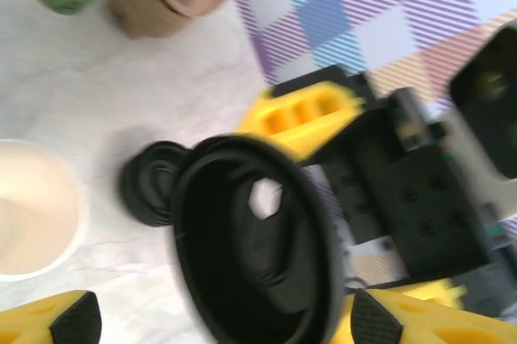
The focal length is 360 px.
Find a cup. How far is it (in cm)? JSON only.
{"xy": [14, 209], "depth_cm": 31.6}
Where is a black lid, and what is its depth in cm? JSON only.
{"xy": [265, 279], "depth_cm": 13.6}
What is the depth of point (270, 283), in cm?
13.5
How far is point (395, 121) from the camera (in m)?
0.168
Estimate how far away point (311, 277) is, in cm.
10.8
